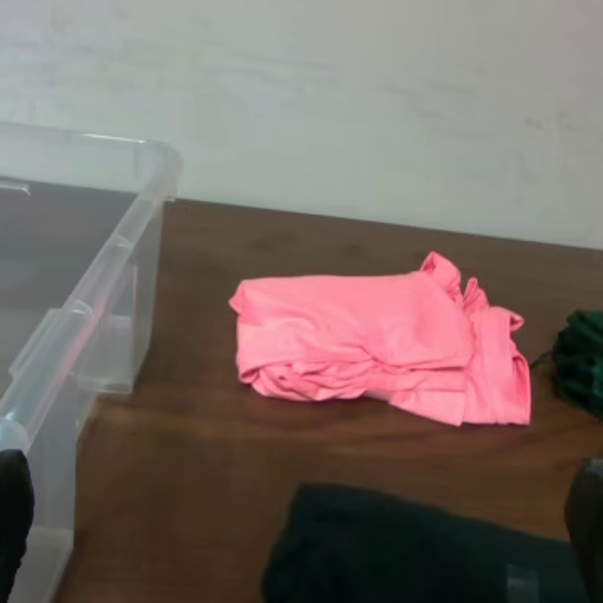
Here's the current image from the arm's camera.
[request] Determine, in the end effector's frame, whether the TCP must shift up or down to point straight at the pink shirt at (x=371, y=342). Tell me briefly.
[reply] Move the gripper down.
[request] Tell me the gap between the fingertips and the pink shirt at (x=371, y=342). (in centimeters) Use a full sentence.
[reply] Distance from the claw tips to the pink shirt at (x=371, y=342) is estimated at 26.6 centimeters.
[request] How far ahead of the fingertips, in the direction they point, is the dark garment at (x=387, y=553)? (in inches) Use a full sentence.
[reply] The forward offset of the dark garment at (x=387, y=553) from the gripper's fingertips along the gripper's pointing direction is 4.0 inches.
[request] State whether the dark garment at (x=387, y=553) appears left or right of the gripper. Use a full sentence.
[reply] To reach the dark garment at (x=387, y=553), the hand has to go right.
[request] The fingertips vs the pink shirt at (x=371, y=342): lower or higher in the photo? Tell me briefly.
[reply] The fingertips are lower in the photo.
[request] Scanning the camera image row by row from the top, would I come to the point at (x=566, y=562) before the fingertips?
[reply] No.
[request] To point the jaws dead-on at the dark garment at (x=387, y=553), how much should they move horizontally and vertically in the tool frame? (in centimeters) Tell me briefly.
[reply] Shift 4.0 centimeters right and 13.4 centimeters down.
